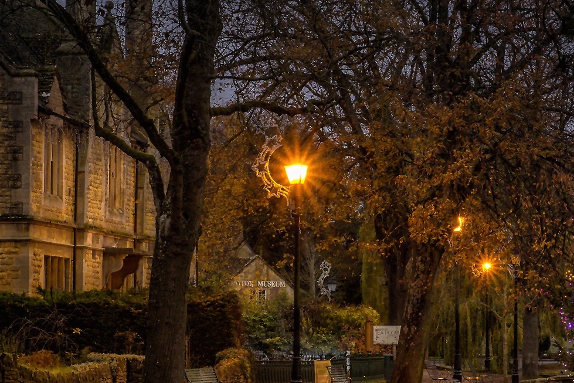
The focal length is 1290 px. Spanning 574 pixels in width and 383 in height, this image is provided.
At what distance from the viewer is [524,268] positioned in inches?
1242

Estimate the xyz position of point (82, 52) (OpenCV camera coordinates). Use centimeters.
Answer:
(-697, -473, 4498)

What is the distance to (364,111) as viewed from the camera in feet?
108

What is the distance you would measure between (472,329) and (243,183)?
2381 centimetres

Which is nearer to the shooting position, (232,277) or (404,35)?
(404,35)

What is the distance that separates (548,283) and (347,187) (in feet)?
19.4

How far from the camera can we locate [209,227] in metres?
47.7

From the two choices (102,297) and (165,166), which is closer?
(102,297)

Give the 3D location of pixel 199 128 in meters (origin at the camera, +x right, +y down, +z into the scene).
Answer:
(-1.64, -1.17, 24.46)

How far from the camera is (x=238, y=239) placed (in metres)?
67.4

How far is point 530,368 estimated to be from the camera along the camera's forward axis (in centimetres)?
5713

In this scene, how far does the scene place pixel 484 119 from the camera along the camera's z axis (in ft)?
97.3

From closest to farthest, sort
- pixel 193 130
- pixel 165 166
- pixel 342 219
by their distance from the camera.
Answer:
pixel 193 130 < pixel 342 219 < pixel 165 166

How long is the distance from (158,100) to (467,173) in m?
7.64

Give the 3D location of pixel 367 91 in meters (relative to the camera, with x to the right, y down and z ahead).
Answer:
(1.88, -2.33, 30.01)

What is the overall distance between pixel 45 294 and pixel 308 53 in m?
11.5

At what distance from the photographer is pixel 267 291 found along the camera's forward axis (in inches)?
3032

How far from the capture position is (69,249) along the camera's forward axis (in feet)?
145

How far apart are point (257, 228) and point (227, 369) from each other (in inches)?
1650

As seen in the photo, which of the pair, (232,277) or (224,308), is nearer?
(224,308)

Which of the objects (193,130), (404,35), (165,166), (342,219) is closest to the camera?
(193,130)

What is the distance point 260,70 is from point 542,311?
27.1m

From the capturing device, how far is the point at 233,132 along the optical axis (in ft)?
137
